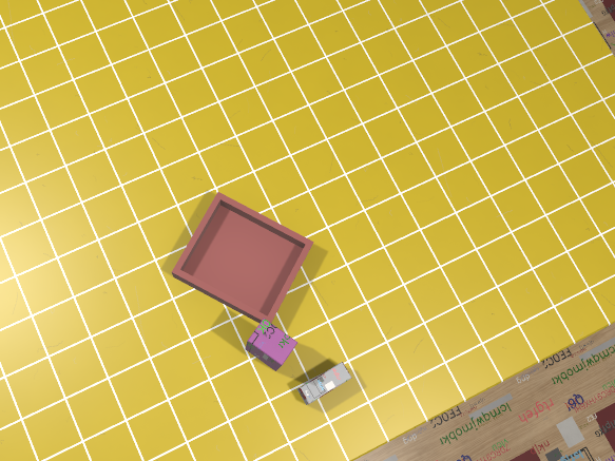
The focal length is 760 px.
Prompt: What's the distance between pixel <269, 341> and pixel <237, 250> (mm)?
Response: 143

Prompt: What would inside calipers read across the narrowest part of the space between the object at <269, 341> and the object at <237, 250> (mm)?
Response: 5

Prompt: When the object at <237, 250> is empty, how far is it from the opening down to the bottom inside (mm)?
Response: 23

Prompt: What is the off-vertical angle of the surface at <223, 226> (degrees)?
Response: 90

